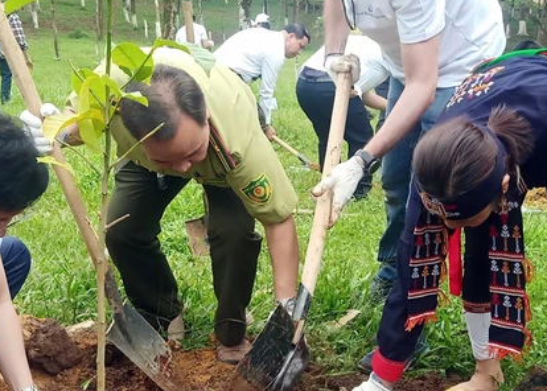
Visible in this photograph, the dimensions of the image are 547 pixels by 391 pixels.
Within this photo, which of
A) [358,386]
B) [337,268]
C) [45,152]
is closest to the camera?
[45,152]

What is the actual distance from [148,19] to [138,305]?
87.0 ft

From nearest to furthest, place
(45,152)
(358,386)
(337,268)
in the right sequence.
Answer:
(45,152)
(358,386)
(337,268)

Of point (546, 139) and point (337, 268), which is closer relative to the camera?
point (546, 139)

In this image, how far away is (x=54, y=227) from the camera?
167 inches

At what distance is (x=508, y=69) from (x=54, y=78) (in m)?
11.6

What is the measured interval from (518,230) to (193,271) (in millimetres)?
1896

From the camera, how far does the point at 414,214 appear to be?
2393 mm

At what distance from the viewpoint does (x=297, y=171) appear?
6.49 m

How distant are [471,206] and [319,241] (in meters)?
0.78

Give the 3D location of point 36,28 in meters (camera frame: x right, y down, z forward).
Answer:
(-7.64, -5.37, 23.41)

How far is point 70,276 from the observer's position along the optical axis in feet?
11.5

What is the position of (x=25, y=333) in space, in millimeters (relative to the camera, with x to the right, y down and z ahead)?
(-1040, 580, 3027)

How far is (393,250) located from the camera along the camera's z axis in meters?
3.66

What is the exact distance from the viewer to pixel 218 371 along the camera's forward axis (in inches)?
120

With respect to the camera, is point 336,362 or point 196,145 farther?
point 336,362

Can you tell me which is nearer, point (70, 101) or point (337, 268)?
point (70, 101)

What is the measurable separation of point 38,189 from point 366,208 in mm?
3725

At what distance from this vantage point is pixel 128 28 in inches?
973

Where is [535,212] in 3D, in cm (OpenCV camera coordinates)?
(187, 12, 536)

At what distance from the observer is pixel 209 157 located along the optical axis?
104 inches

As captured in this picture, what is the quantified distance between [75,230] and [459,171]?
2.76 meters

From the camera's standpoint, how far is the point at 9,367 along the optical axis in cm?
230
